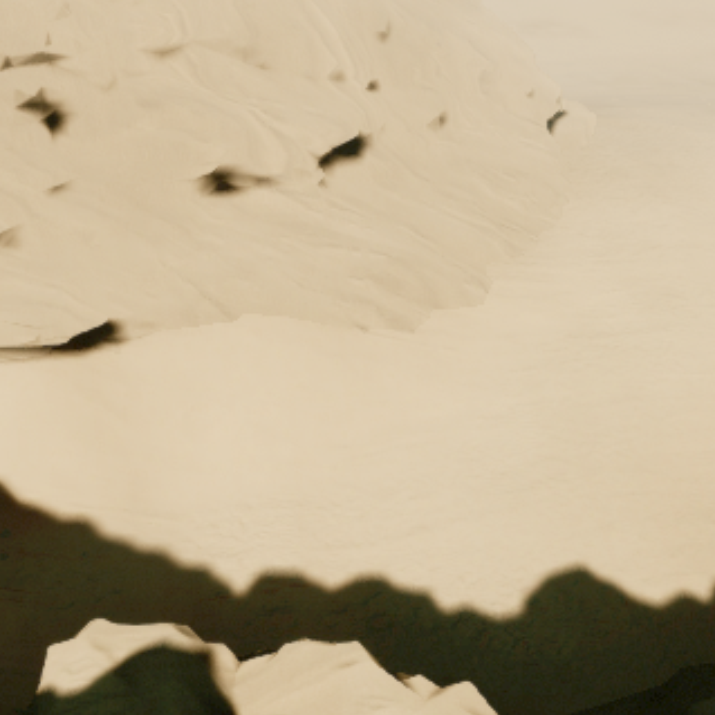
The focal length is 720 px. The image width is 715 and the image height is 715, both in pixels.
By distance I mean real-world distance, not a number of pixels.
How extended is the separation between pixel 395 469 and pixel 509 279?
10519 mm

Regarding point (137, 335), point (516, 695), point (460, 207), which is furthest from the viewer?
point (460, 207)

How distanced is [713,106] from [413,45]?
35286 mm

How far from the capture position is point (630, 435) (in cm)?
2545

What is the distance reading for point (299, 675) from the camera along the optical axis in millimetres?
8270

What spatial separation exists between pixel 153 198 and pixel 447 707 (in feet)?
70.5

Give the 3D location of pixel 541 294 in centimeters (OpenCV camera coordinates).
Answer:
(778, -245, 3036)

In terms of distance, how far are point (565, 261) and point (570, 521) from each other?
13.3 m

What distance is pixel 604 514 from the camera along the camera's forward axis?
2333cm

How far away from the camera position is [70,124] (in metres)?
24.7

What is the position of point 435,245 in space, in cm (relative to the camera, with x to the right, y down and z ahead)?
(329, -429, 3001)

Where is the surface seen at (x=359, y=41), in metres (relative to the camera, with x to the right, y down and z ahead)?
(0.27, -11.94, 30.61)

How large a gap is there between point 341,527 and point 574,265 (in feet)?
53.7

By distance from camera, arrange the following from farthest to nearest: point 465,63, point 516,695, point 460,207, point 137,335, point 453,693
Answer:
point 465,63
point 460,207
point 137,335
point 516,695
point 453,693

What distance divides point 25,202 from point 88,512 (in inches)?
370

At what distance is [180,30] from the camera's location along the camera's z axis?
987 inches

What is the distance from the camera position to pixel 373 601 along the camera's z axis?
21.4 metres

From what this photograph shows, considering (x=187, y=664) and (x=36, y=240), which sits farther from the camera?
(x=36, y=240)

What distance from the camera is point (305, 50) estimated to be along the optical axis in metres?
27.5

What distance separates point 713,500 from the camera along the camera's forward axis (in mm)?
23788

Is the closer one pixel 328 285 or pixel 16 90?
pixel 16 90

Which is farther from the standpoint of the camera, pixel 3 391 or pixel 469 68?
pixel 469 68

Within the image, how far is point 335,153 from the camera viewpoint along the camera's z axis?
2890 centimetres
